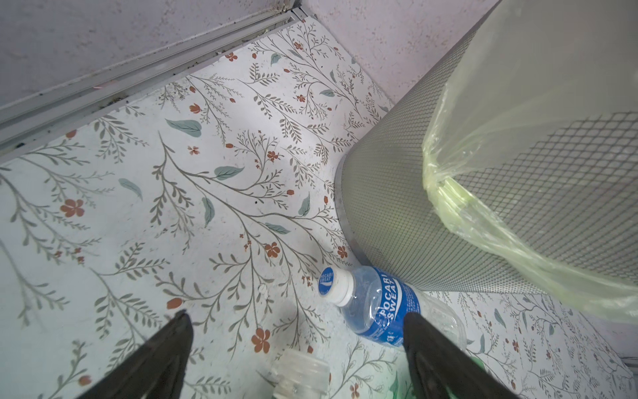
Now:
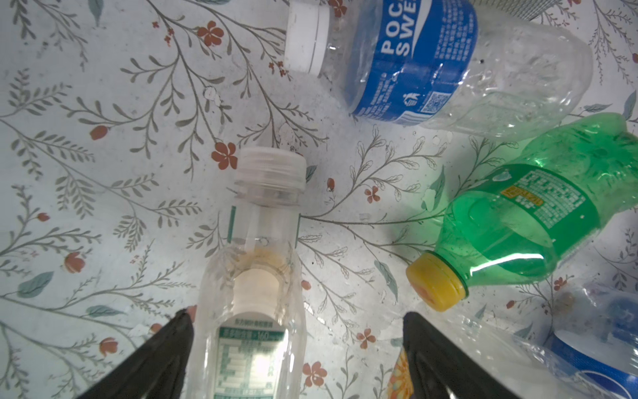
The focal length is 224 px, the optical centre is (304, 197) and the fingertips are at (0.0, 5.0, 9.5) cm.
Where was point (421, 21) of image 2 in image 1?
[398, 304]
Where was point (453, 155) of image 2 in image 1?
[401, 363]
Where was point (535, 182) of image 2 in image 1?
out of view
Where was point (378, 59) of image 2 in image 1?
[378, 316]
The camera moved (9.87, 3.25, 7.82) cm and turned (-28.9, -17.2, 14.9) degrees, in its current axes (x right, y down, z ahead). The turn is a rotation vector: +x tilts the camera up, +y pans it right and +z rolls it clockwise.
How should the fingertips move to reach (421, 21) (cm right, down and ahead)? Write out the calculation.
In image 1: (398, 304)
Lens distortion: small, but non-square pixels can throw off triangulation
Estimated depth ≈ 9.8 cm
Right of the camera ≈ 5.2 cm
Down from the camera ≈ -7.2 cm
From the fingertips = (right, down, depth) - fingertips = (5.2, -7.2, 9.8) - (0.0, 5.0, 9.5) = (5.2, -12.2, 0.3) cm
If I closed now, would that point be between the fingertips? no
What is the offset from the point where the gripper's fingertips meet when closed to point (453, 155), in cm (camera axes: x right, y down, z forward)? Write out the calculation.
In image 1: (401, 363)
Lens distortion: small, but non-square pixels can throw off triangulation
Estimated depth ≈ 16.9 cm
Right of the camera ≈ 11.4 cm
Down from the camera ≈ -3.0 cm
From the fingertips = (right, down, depth) - fingertips = (11.4, -3.0, 16.9) - (0.0, 5.0, 9.5) = (11.4, -8.0, 7.4) cm
If I closed now, would that point be between the fingertips? no
